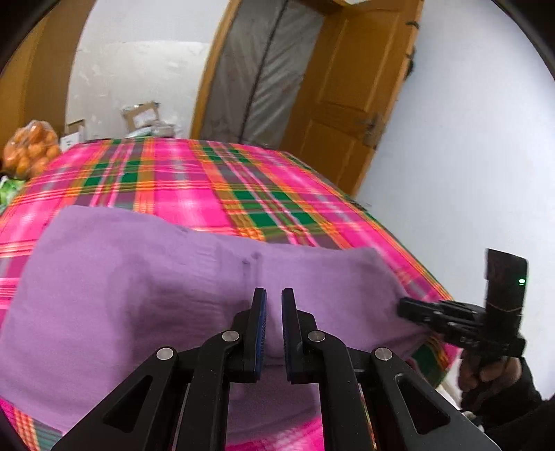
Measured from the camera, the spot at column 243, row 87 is 137.2 centimetres away.
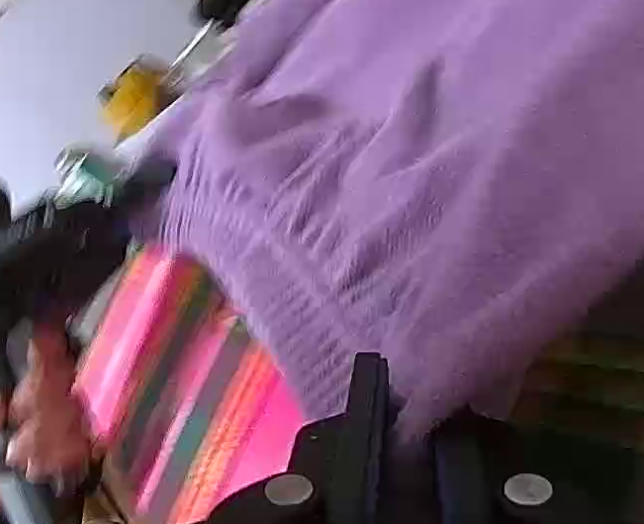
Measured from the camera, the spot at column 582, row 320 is 15.2 centimetres away.
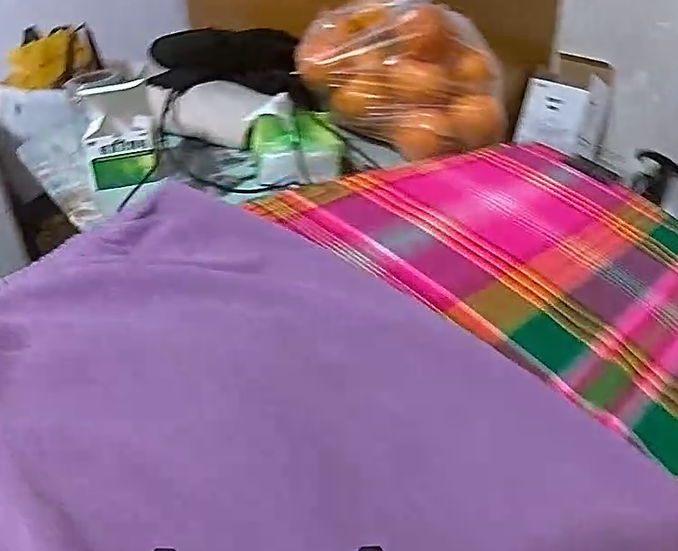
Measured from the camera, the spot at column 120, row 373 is 20.5 centimetres away.
